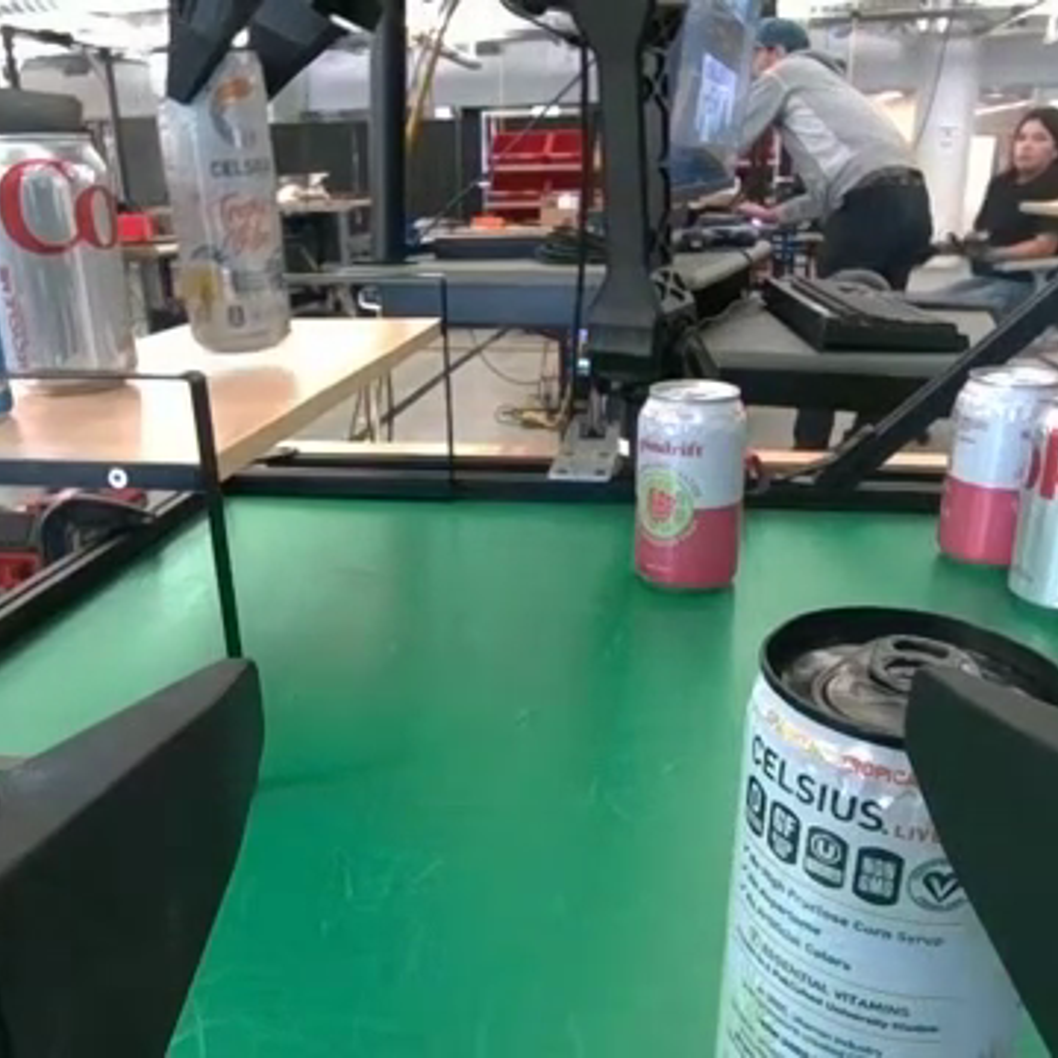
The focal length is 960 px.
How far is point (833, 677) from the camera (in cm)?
16.8
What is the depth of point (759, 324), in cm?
109.0
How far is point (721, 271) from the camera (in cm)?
107.6
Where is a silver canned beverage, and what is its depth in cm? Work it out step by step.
Location: (39, 174)
Endpoints: (36, 137), (69, 367)
Size in pixels = sqrt((69 - 36)**2 + (367 - 137)**2) = 232 px
Real size ~ 10.8 cm
Distance = focal length * real size / size in pixels = 960 * 10.8 / 232 = 44.7 cm
